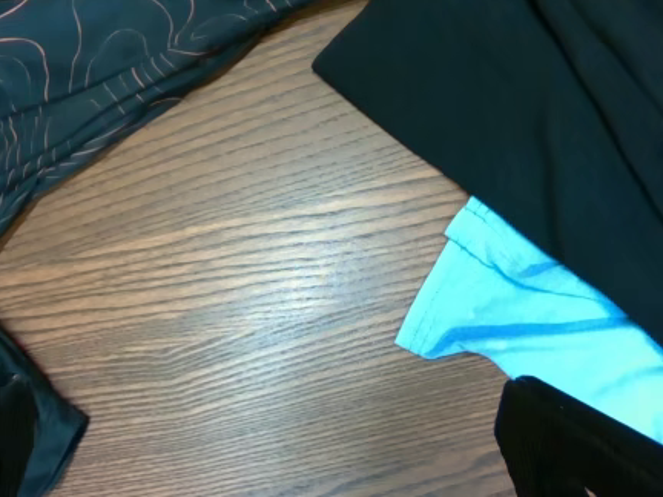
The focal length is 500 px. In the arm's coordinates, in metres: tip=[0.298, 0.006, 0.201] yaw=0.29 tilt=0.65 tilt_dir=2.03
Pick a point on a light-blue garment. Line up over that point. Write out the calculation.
Light-blue garment: at (547, 345)
Spot straight below the gripper: (312, 351)
Error right in the image ≈ 0.133 m
Error up in the image ≈ 0.004 m
Image right, in the arm's axes = (cos(yaw), sin(yaw)) = (cos(0.29), sin(0.29)) = (0.958, 0.286)
Image up, in the arm's axes = (-sin(yaw), cos(yaw)) = (-0.286, 0.958)
Move = error right * image right + error up * image up = 0.133 * (0.958, 0.286) + 0.004 * (-0.286, 0.958) = (0.126, 0.042) m
New position = tip + move = (0.298, 0.006) + (0.126, 0.042) = (0.424, 0.048) m
Distance to move = sqrt(0.126^2 + 0.042^2) = 0.133 m
Lined up already (within 0.02 m)? 0.133 >= 0.02, so no
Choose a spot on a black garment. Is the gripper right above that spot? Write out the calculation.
Black garment: at (577, 115)
Spot straight below the gripper: (312, 351)
Error right in the image ≈ 0.157 m
Error up in the image ≈ 0.135 m
Image right, in the arm's axes = (cos(yaw), sin(yaw)) = (cos(0.29), sin(0.29)) = (0.958, 0.286)
Image up, in the arm's axes = (-sin(yaw), cos(yaw)) = (-0.286, 0.958)
Move = error right * image right + error up * image up = 0.157 * (0.958, 0.286) + 0.135 * (-0.286, 0.958) = (0.112, 0.174) m
New position = tip + move = (0.298, 0.006) + (0.112, 0.174) = (0.410, 0.180) m
Distance to move = sqrt(0.112^2 + 0.174^2) = 0.207 m
Lined up (within 0.02 m)? 0.207 >= 0.02, so no
